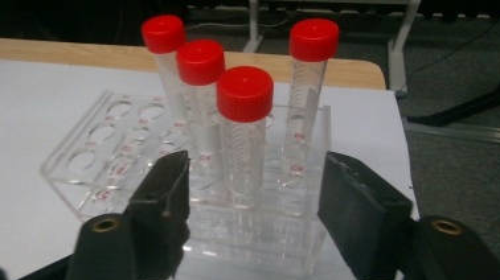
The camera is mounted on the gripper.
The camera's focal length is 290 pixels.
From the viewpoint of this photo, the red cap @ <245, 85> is 10cm away.
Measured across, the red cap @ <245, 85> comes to 2cm.
